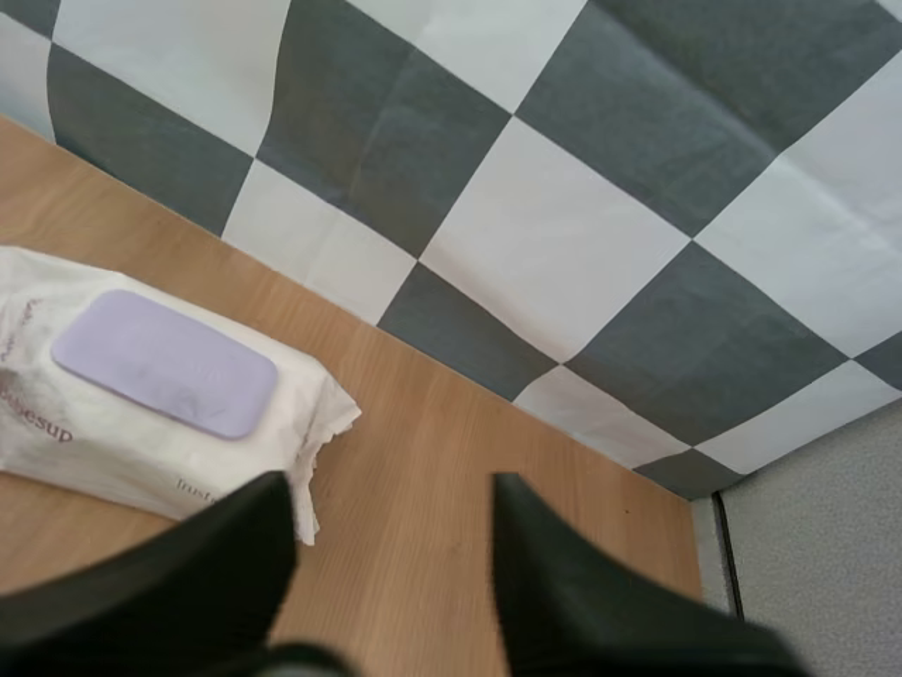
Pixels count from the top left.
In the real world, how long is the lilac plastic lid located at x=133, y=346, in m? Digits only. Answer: 0.110
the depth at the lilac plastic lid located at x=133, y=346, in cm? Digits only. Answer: 29.9
